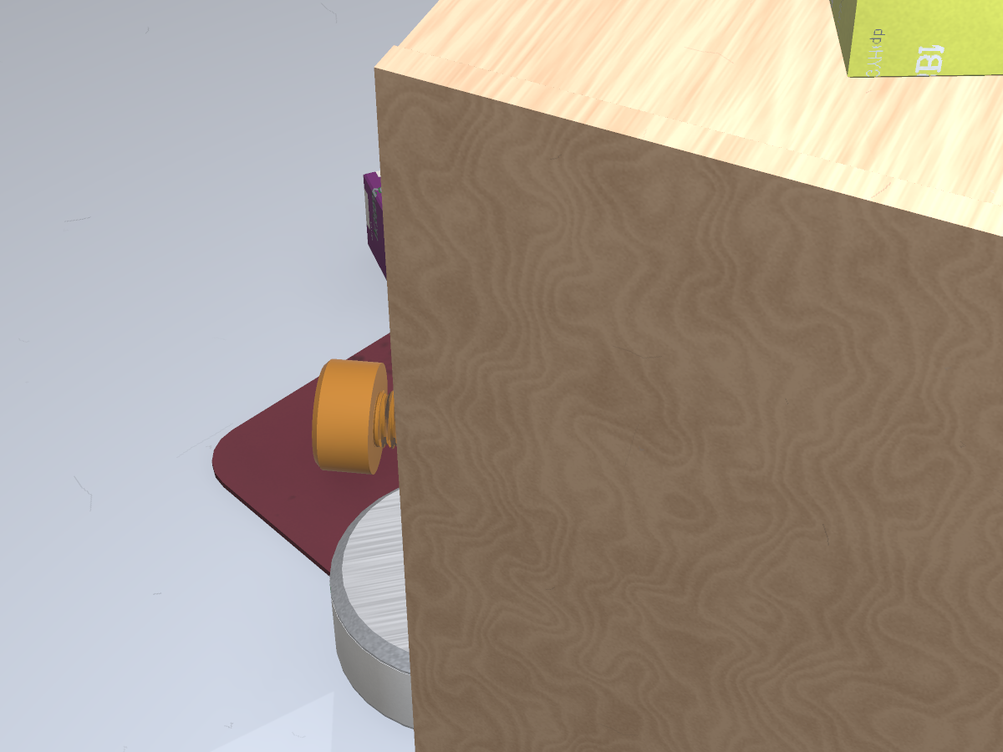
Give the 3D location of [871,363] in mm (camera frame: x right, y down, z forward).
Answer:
(63, -2, 350)

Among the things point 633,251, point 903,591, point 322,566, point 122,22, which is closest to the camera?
point 633,251

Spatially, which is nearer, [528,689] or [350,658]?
[528,689]

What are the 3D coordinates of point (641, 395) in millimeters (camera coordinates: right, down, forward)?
(26, 4, 379)

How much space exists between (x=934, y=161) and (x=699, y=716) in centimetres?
14.7

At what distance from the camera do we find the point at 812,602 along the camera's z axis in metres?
0.40

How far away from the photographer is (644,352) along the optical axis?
14.63 inches

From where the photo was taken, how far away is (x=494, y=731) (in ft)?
1.54

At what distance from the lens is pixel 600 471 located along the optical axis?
1.304 feet

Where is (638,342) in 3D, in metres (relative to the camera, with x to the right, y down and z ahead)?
(0.025, -0.006, 0.371)

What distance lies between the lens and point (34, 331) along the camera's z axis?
0.76 m

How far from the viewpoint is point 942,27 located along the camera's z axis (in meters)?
0.35

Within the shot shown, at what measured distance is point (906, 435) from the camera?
1.171ft

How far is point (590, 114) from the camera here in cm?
34.6

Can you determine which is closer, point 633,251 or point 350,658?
point 633,251

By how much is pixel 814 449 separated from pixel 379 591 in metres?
0.27

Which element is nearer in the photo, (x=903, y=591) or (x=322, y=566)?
(x=903, y=591)

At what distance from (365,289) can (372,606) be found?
19.3 cm

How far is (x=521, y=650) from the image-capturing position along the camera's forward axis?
17.54 inches

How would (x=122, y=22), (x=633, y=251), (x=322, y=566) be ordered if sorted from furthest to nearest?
(x=122, y=22) > (x=322, y=566) > (x=633, y=251)

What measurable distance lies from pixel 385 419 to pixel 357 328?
0.08m

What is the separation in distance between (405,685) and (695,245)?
28.7 centimetres

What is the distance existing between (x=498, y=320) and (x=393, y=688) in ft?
0.83
